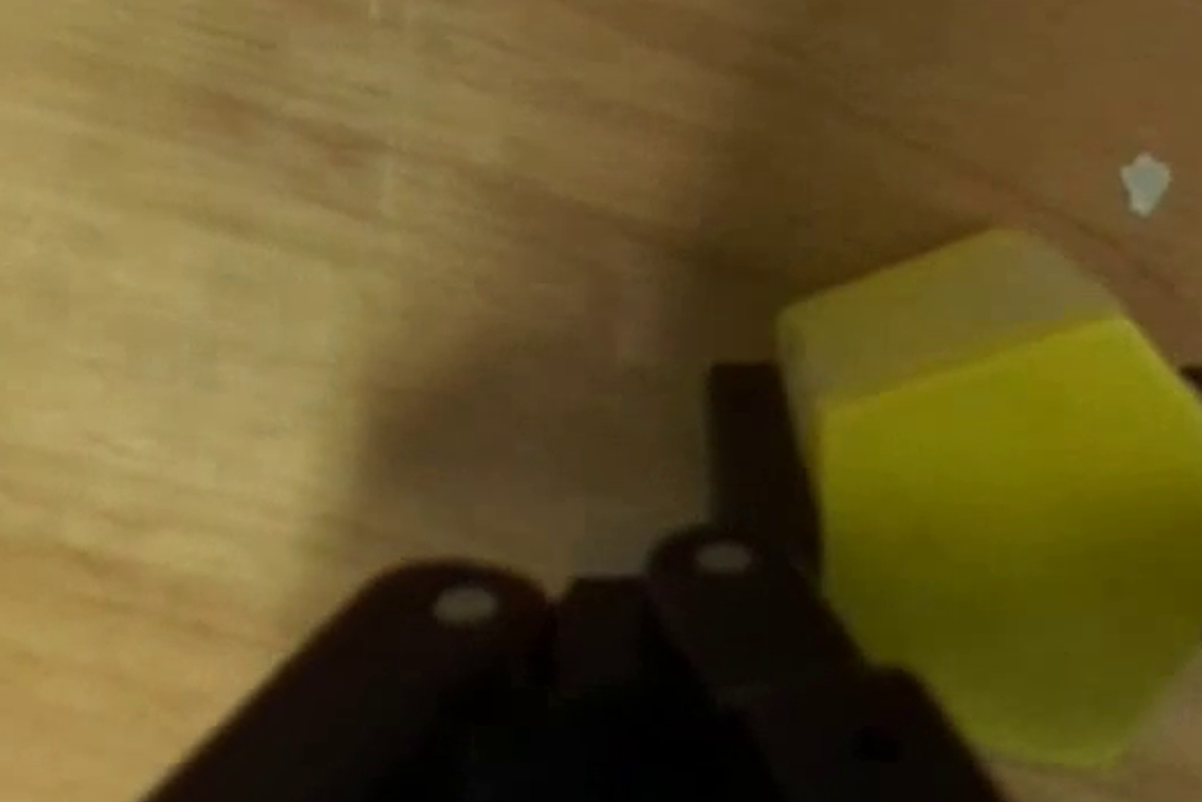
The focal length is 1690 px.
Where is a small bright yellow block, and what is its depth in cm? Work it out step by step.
Location: (1044, 521)
Endpoints: (792, 304), (1198, 652)
Size in pixels = √((1198 − 792)² + (652 − 304)²) = 535 px
True size ≈ 4.8 cm
Distance from the camera = focal length × true size / size in pixels = 1690 × 4.8 / 535 = 15.2 cm
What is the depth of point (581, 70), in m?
0.16
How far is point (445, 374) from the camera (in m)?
0.17
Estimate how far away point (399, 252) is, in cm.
16.5
